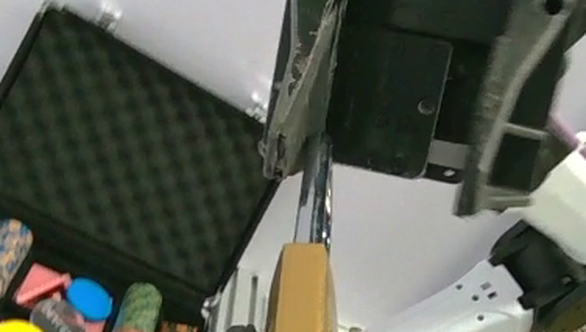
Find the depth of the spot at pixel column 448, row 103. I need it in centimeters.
24.7 centimeters
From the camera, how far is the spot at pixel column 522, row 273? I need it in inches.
22.1 inches
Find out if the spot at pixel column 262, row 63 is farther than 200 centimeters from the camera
nope
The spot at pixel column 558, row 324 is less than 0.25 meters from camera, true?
nope
